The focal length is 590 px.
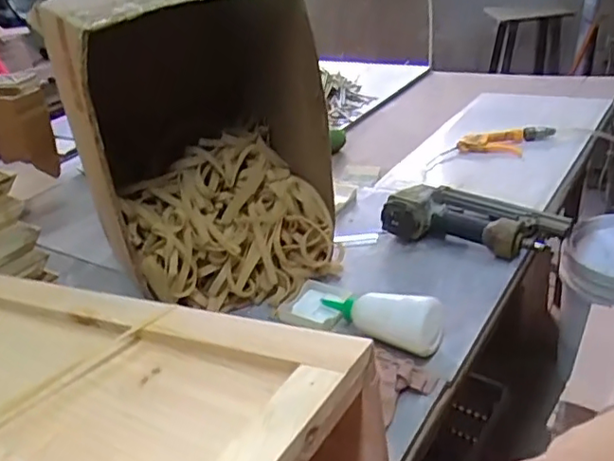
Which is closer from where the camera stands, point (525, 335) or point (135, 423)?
point (135, 423)

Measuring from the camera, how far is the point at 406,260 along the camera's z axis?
0.84 meters

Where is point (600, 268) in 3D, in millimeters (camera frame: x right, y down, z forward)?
(653, 85, 1334)

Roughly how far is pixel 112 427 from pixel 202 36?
1.915ft

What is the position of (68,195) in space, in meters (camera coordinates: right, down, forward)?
(-0.448, -0.065, 1.106)

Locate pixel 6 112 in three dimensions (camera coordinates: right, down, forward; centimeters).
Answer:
(-57.3, -22.5, 111.8)

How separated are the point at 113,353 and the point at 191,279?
384 mm

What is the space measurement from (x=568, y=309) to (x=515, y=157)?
1.392ft

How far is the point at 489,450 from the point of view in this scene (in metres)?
1.19

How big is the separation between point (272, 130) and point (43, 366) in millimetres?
544

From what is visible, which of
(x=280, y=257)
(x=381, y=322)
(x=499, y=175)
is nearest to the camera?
(x=381, y=322)

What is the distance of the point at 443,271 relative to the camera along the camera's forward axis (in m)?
0.81

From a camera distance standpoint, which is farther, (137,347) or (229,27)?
(229,27)

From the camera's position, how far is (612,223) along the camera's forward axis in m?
1.43

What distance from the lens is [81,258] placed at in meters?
0.95

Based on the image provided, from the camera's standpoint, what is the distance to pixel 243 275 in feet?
2.55

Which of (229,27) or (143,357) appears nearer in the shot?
(143,357)

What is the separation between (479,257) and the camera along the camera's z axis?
2.757 ft

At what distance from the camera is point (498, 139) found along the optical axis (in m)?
1.17

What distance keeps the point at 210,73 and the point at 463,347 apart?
1.609 feet

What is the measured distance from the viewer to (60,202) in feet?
3.61

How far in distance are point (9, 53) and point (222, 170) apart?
1.70 metres

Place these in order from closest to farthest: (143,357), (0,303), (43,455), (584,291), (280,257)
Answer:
(43,455) < (143,357) < (0,303) < (280,257) < (584,291)
